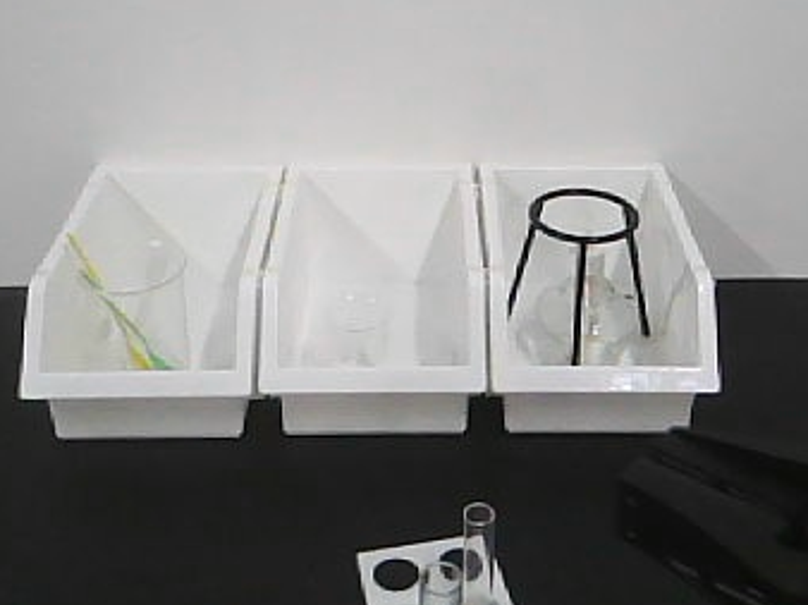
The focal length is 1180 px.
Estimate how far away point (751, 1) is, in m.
0.924
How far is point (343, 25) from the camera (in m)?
0.933
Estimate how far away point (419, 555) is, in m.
0.603
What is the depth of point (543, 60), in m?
0.945
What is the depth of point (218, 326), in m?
0.959
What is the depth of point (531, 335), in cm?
94.5
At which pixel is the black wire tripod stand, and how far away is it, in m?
(539, 225), 0.980 m
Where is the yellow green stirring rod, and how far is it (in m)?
(142, 347), 0.903 m
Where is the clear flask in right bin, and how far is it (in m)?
(546, 326), 0.941 m
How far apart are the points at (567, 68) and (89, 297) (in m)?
0.410
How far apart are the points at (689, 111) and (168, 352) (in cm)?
45.9
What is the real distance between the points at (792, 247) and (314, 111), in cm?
42.6
